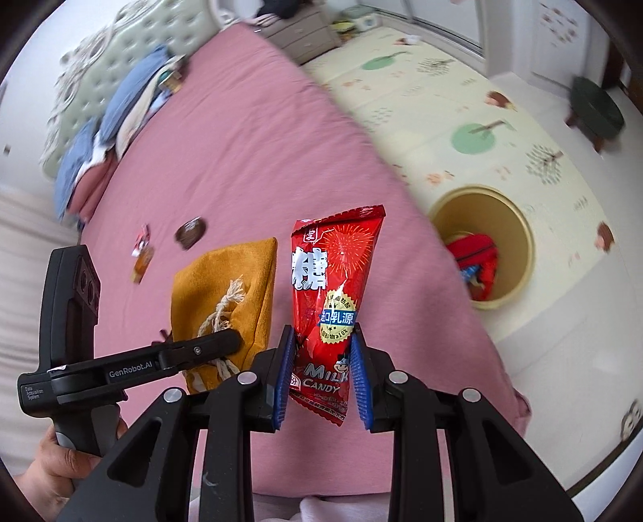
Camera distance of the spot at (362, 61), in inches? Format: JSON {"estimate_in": 40.6}
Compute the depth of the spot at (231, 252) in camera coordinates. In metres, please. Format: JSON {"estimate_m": 0.195}
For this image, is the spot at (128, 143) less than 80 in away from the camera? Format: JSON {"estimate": true}
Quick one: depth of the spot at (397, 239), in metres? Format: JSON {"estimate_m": 0.285}
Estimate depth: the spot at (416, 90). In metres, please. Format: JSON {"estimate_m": 0.859}
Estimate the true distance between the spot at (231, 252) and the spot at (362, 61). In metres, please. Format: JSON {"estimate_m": 1.491}
